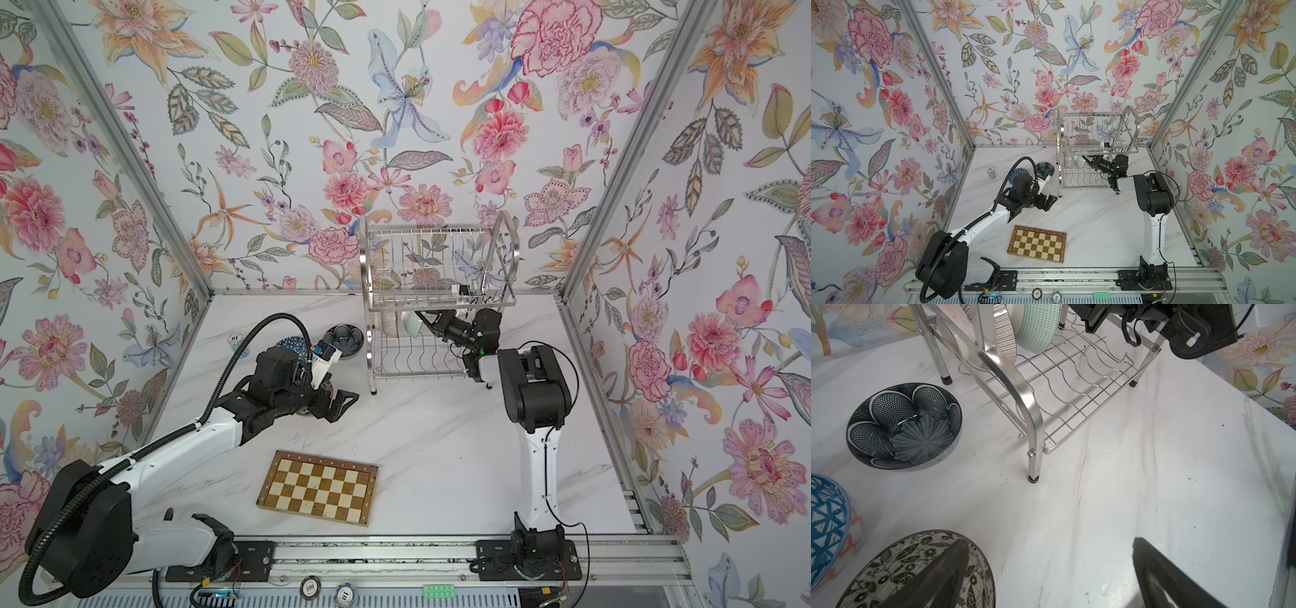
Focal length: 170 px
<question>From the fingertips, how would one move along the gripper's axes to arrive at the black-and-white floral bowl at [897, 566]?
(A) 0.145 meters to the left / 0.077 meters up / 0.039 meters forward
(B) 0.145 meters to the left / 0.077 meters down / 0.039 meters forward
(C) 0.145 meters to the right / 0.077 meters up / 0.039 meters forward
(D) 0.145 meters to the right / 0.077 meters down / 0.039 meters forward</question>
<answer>B</answer>
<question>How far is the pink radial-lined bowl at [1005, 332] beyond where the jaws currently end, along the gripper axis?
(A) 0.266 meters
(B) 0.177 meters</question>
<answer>B</answer>
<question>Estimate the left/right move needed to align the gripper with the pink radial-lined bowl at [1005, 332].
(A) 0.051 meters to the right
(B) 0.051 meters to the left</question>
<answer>B</answer>
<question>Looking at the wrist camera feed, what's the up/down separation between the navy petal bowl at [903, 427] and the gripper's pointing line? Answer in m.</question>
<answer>0.010 meters up.</answer>
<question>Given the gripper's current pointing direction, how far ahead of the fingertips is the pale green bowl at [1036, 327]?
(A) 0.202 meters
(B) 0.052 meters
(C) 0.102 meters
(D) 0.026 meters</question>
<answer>A</answer>
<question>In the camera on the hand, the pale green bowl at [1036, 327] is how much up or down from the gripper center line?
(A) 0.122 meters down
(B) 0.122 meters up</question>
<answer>B</answer>
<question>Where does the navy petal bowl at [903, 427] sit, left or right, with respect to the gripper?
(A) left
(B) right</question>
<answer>A</answer>
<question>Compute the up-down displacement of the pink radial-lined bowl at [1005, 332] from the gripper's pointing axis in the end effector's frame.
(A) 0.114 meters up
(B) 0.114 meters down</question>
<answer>A</answer>
